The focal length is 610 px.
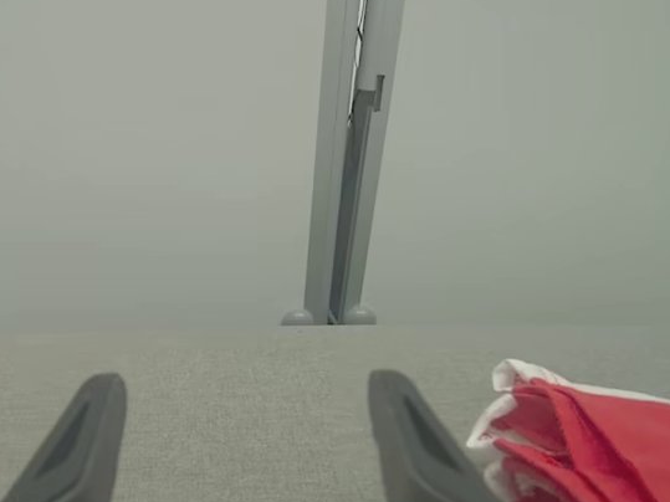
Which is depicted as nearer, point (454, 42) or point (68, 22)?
point (68, 22)

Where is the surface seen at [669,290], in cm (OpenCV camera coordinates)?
(41.4, 5.2, 80.7)

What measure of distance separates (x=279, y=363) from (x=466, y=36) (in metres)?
0.427

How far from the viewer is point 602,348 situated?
0.436m

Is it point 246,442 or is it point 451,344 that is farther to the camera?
point 451,344

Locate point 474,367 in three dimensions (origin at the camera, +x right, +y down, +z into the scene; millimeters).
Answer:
(86, 73, 384)

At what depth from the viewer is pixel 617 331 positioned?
1.539 feet

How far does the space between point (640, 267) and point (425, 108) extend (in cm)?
34.5

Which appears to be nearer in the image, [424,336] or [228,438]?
[228,438]

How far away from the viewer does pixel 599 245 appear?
0.768 meters

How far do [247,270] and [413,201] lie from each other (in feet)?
0.655

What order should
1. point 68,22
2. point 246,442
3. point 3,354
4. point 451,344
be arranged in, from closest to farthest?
point 246,442, point 3,354, point 451,344, point 68,22

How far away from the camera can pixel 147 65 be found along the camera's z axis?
602mm

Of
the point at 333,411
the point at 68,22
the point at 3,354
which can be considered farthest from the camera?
the point at 68,22

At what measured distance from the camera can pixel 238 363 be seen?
36.8cm

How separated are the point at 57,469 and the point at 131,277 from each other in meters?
0.632

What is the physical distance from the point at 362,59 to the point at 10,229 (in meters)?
0.408

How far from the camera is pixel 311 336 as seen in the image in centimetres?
41.5

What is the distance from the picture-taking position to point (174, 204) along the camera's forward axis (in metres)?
0.655

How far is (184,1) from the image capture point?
0.590 metres

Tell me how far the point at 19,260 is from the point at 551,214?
0.603 meters

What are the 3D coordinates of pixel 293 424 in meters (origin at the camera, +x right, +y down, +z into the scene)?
(-0.020, 0.089, 0.304)

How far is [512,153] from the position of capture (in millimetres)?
707
